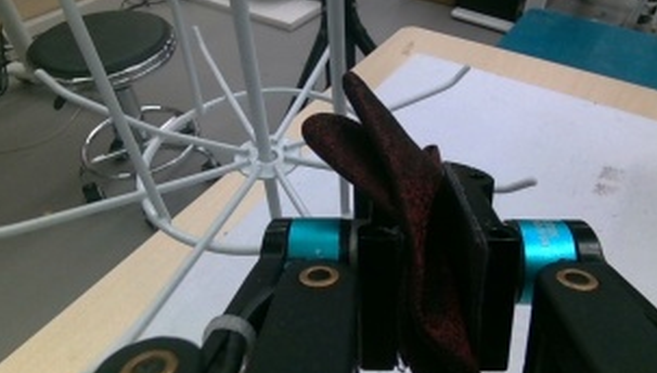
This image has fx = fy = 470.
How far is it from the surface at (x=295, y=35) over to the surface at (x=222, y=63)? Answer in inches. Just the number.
14.5
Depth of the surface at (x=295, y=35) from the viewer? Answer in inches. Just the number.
84.0
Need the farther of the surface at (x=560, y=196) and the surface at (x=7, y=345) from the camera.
surface at (x=7, y=345)
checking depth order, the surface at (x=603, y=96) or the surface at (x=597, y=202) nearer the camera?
surface at (x=597, y=202)
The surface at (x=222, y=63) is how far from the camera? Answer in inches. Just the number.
78.3
